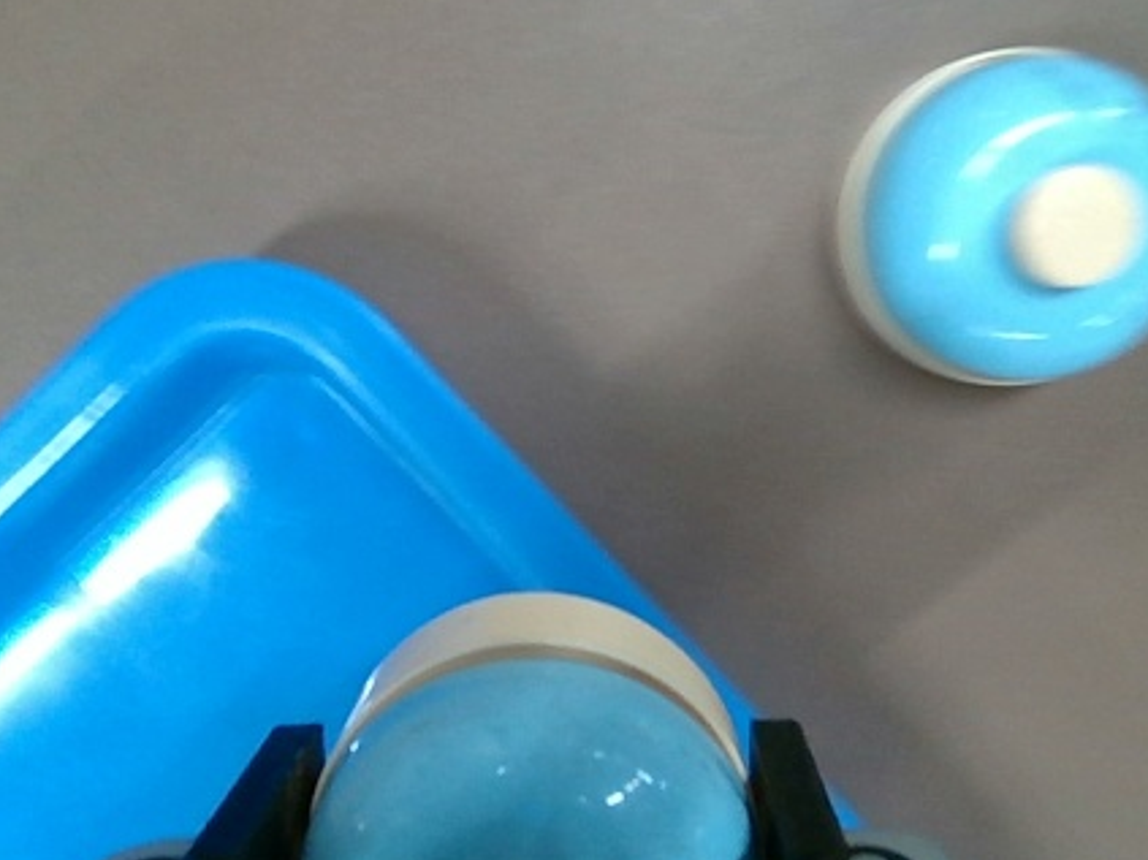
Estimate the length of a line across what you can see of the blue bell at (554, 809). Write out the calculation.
Physical size ≈ 5.3 cm
Edge pixels: (310, 809), (747, 809)
Size in pixels = 747 - 310 = 437 px
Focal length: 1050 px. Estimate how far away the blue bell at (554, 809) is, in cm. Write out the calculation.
Distance from the camera = focal length · physical size / size in pixels = 1050 · 5.3 / 437 = 12.7 cm
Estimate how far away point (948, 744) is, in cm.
22.9
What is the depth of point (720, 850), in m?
0.123
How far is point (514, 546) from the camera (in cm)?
18.9
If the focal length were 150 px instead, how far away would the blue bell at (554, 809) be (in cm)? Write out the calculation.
Distance from the camera = focal length · physical size / size in pixels = 150 · 5.3 / 437 = 1.8 cm
